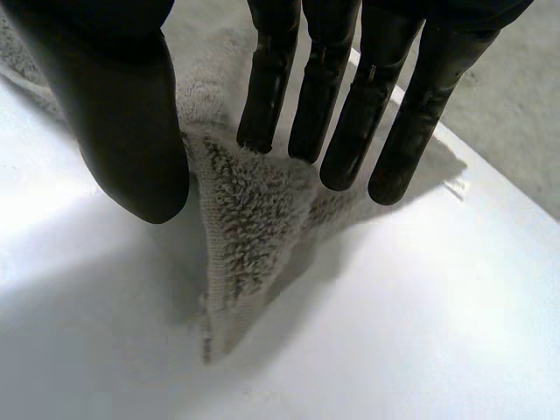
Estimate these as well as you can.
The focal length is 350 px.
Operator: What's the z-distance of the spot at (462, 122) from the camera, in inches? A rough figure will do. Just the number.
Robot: 21
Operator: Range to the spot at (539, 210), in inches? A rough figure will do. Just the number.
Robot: 19
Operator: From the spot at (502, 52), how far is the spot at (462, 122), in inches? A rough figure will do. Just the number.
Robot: 4
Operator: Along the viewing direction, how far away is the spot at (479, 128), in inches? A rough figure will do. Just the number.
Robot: 21
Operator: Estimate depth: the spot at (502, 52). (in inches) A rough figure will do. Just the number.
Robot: 19
